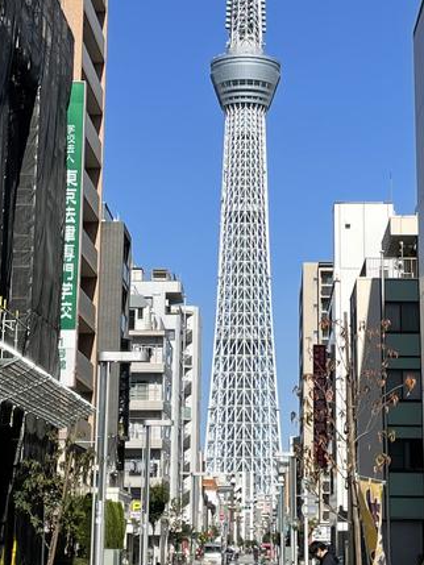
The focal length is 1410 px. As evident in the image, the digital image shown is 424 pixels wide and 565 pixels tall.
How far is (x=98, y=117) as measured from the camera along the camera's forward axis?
6983cm

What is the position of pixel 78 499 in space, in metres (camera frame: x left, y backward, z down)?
(4.97, -53.50, 8.04)

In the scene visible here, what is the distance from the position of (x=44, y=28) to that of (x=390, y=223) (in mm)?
37381

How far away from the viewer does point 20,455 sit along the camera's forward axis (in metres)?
41.0

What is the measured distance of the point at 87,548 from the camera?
184 ft

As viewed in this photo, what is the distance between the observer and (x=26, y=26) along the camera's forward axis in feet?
141

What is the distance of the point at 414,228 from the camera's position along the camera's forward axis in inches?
3059

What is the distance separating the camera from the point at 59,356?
166ft

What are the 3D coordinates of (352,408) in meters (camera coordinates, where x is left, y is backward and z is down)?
(-2.21, -22.41, 1.98)

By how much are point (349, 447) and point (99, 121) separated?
51788 mm

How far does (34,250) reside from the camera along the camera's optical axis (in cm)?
4390

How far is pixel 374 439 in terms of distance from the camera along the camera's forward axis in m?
77.5

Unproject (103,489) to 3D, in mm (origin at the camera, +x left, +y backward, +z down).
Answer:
(2865, -37916, 5427)

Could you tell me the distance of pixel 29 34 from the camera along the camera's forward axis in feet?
142
